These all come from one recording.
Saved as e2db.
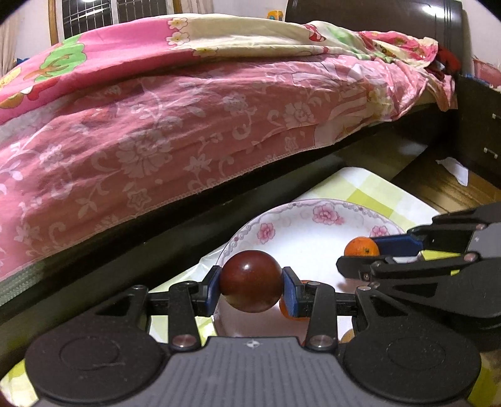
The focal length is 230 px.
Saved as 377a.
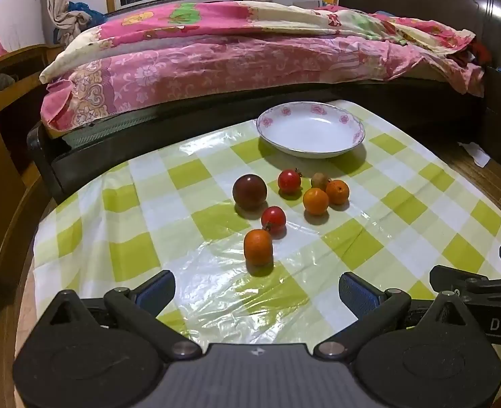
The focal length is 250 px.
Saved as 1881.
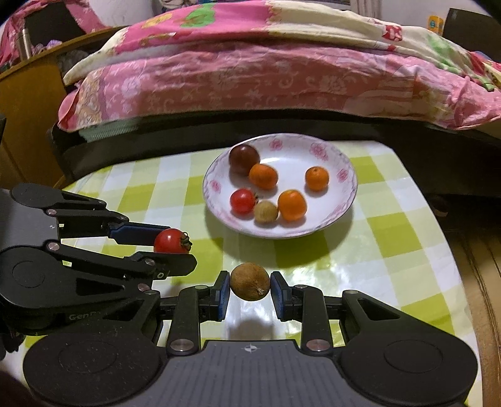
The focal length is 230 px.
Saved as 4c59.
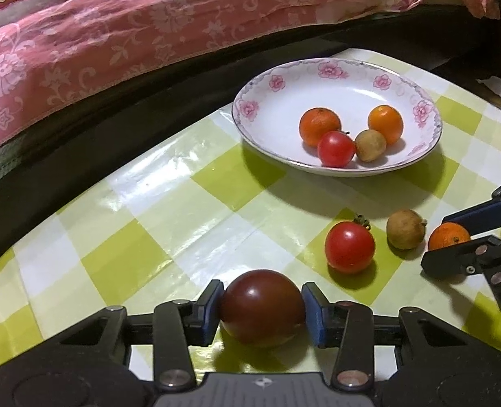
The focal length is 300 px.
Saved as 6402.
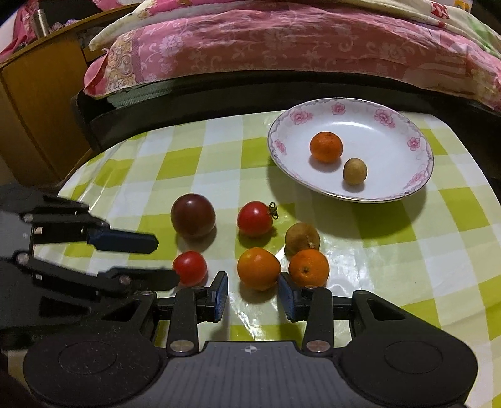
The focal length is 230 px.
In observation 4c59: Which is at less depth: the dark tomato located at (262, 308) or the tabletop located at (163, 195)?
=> dark tomato
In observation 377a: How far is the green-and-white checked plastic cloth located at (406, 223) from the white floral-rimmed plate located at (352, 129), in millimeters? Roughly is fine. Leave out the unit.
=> 207
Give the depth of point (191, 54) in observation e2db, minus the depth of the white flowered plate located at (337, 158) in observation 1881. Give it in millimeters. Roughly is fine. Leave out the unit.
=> -111
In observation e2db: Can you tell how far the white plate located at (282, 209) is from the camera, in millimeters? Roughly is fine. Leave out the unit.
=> 225
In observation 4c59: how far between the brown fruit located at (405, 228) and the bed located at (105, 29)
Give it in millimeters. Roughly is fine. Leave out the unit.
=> 286
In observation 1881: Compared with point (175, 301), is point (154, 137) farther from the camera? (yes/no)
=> yes
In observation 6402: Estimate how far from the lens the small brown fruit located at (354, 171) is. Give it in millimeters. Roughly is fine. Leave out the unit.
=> 199
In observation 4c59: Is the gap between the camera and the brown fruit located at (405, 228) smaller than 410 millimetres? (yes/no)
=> yes
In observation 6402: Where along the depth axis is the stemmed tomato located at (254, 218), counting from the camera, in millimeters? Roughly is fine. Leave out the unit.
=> 194
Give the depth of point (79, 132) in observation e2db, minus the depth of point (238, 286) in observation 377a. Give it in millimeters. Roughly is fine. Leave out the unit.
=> -99
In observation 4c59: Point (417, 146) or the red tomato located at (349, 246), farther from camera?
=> point (417, 146)
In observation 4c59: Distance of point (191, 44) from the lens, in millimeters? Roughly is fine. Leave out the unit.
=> 270
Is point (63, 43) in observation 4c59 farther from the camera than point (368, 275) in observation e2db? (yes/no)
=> yes
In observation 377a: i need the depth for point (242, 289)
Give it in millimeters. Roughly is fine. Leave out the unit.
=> 234
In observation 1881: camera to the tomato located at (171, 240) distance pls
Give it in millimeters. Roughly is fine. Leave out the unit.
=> 170
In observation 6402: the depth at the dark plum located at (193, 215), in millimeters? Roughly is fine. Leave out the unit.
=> 195
